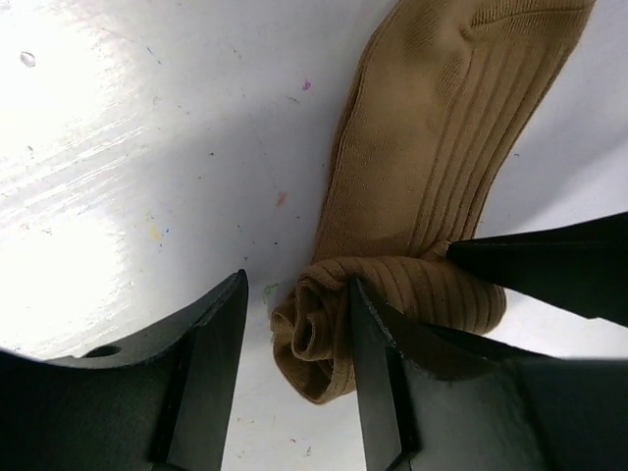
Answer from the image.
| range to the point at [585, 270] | 0.119 m |
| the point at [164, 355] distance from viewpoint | 0.072 m |
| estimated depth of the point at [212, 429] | 0.102 m |
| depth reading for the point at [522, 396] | 0.033 m |
